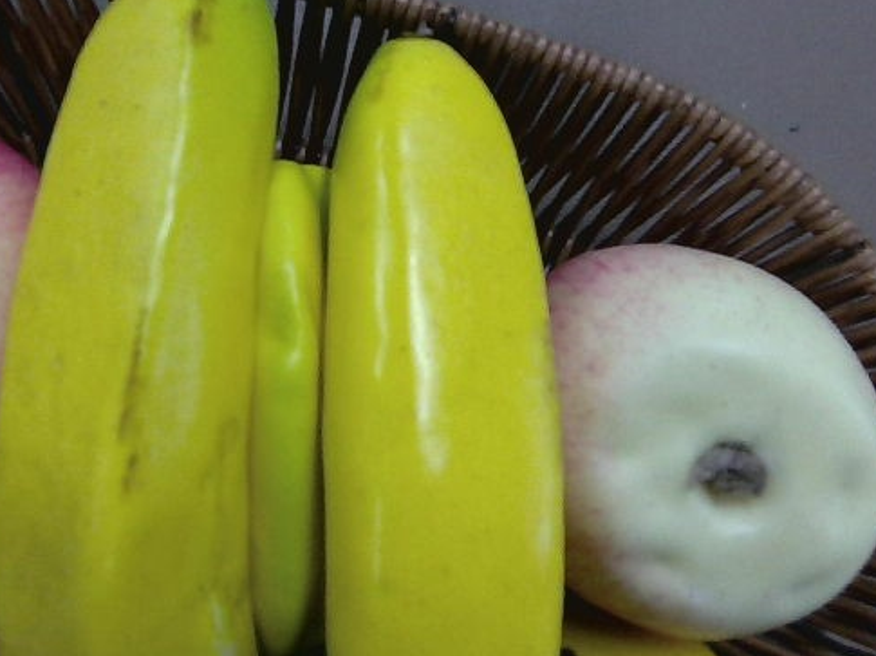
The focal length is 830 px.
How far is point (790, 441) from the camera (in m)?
0.149
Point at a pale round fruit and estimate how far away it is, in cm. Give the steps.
Location: (732, 449)
Edges: (713, 254), (738, 635)
Size in pixels = √((738 − 713)² + (635 − 254)²) = 382 px
True size ≈ 7.0 cm
Depth = focal length × true size ÷ size in pixels = 830 × 7.0 ÷ 382 = 15.2 cm
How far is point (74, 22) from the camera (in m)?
0.193
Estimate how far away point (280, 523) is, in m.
0.131
